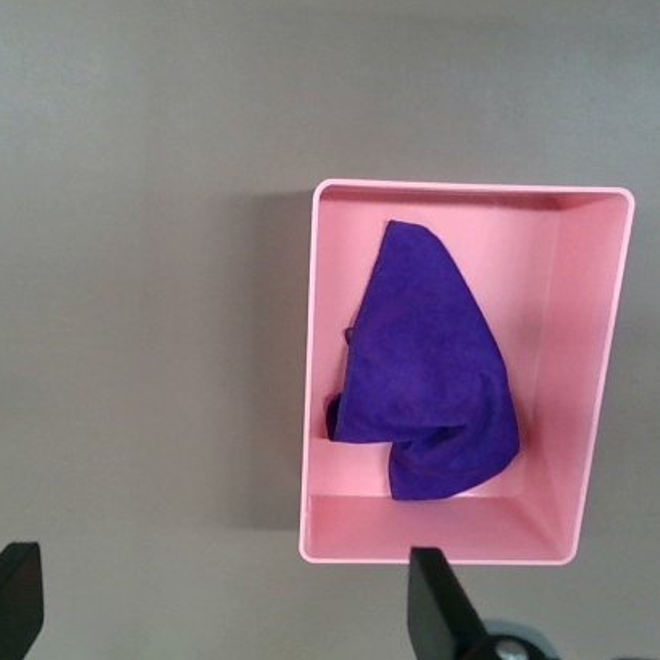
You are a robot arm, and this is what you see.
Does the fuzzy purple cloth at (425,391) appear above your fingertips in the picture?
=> Yes.
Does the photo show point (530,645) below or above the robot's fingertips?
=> Point (530,645) appears below the robot's fingertips in the photo.
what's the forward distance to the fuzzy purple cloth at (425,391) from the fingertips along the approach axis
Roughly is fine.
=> 0.39 meters from the fingertips.
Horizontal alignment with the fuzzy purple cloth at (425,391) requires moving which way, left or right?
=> Right, judging by the image.
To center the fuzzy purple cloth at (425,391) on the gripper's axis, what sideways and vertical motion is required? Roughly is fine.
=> Move 0.15 meters right and 0.04 meters down.
